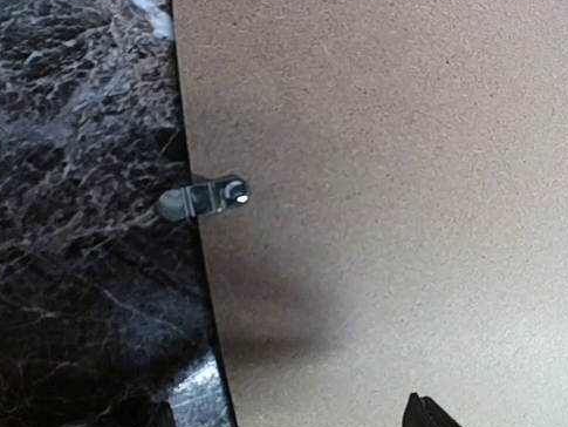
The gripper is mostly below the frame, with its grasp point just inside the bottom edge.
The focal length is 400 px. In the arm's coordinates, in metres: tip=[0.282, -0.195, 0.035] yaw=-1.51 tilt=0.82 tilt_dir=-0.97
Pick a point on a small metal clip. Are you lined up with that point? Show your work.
Small metal clip: at (211, 196)
Spot straight below the gripper: (241, 394)
Offset right in the picture ≈ -0.008 m
Offset up in the picture ≈ 0.057 m
Picture right, in the arm's axes = (cos(yaw), sin(yaw)) = (cos(-1.51), sin(-1.51)) = (0.061, -0.998)
Picture up, in the arm's axes = (-sin(yaw), cos(yaw)) = (0.998, 0.061)
Move = offset right × picture right + offset up × picture up = -0.008 × (0.061, -0.998) + 0.057 × (0.998, 0.061) = (0.056, 0.011) m
Target = tip + move = (0.282, -0.195) + (0.056, 0.011) = (0.338, -0.184) m
Distance to move = √(0.056² + 0.011²) = 0.057 m
Lined up (within 0.02 m)? 0.057 ≥ 0.02, so no
